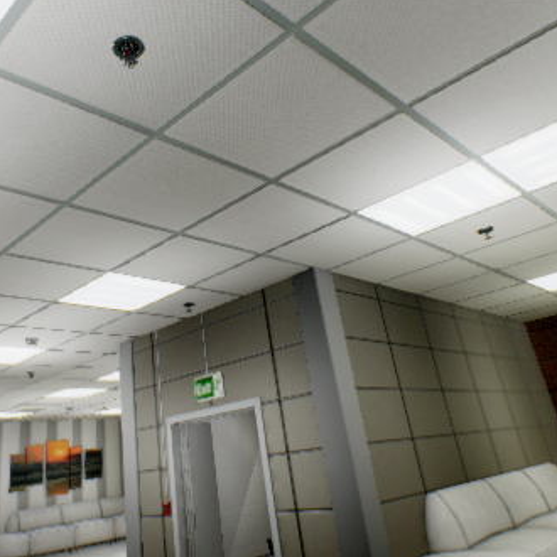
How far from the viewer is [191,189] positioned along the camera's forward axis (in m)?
3.60

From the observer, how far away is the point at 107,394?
470 inches

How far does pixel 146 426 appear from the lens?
698 centimetres

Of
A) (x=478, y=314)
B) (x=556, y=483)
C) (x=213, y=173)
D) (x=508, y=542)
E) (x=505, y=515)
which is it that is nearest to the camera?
(x=213, y=173)

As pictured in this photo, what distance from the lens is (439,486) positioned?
6143 millimetres

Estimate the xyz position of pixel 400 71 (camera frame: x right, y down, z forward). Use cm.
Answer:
(62, -107, 278)

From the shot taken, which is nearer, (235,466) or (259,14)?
(259,14)

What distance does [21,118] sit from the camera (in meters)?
2.57

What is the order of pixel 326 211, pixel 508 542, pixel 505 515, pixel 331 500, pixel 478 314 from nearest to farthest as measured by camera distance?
pixel 326 211
pixel 331 500
pixel 508 542
pixel 505 515
pixel 478 314

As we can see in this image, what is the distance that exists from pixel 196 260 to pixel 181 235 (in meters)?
0.62

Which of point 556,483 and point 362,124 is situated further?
point 556,483

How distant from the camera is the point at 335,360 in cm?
535

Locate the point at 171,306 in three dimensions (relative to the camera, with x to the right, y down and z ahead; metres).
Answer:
(-1.26, 0.30, 6.19)

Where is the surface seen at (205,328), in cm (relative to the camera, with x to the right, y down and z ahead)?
(-91, 58, 653)

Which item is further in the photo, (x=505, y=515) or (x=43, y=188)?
(x=505, y=515)

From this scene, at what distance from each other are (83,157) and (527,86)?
8.38 ft

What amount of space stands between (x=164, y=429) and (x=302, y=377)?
2219 millimetres

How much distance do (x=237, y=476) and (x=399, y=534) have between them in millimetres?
3493

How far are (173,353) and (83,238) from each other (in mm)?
3048

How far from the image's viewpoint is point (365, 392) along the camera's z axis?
18.5ft

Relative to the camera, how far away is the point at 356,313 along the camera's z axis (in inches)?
236

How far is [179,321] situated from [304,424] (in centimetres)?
222

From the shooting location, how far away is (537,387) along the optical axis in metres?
9.66
